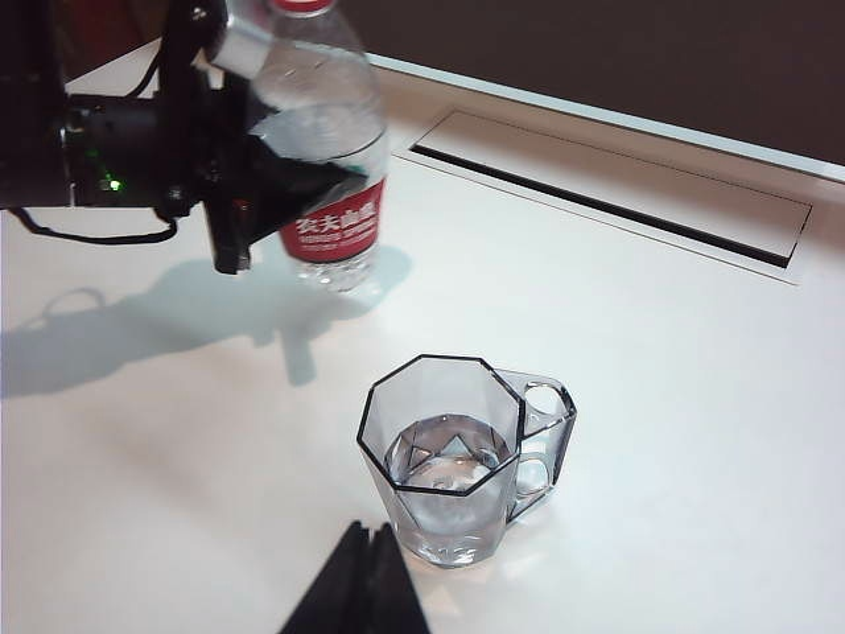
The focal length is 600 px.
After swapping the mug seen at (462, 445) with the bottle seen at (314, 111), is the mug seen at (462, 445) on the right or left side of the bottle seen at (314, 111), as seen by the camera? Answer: left
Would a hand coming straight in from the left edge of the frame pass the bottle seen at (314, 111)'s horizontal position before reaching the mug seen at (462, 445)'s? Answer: yes
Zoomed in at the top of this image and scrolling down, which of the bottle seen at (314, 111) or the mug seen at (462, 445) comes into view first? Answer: the bottle
